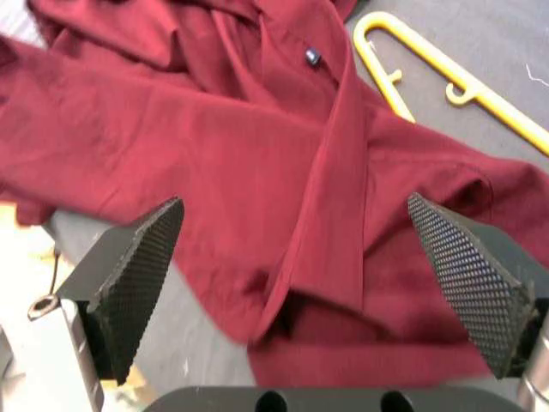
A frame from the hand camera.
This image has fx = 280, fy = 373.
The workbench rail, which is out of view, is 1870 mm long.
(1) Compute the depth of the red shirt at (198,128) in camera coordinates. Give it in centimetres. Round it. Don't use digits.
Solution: Twenty-seven centimetres
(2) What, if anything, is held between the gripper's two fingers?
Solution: Nothing is held between the fingers, which are wide open.
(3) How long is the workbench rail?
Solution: The workbench rail is 1870 mm long.
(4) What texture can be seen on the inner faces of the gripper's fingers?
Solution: They have a fine grid of small raised bumps.
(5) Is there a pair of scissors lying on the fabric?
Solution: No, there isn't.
